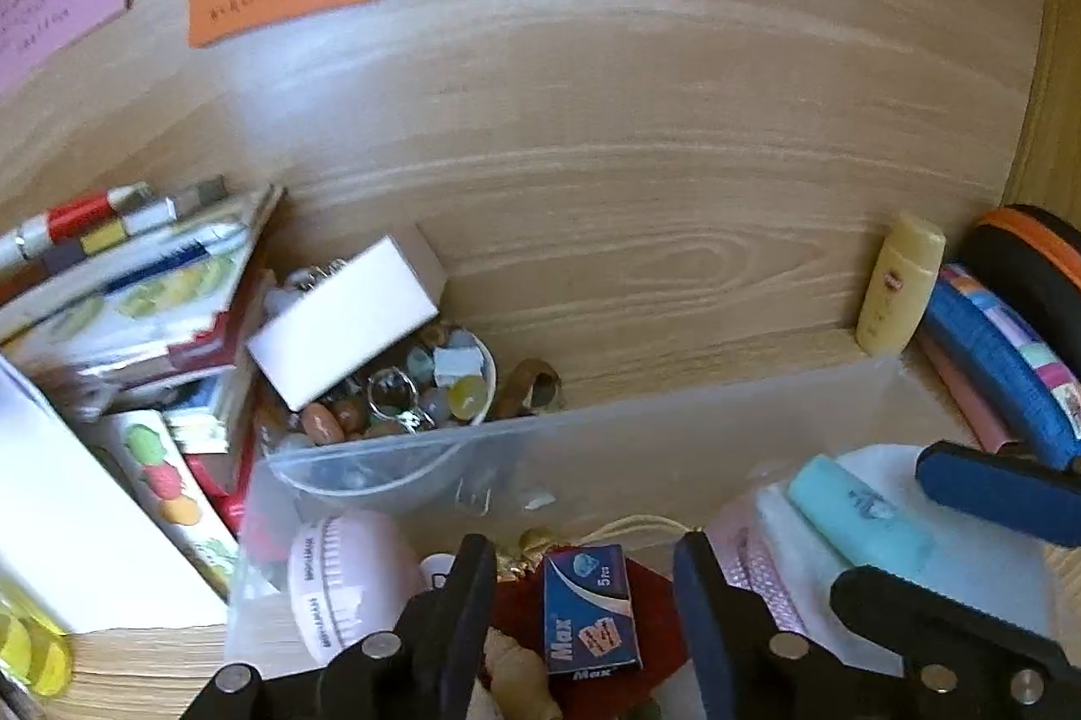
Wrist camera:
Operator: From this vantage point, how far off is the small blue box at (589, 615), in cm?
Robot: I'd estimate 14.8 cm.
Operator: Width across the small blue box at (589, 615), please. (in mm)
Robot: Around 26 mm, I'd say.
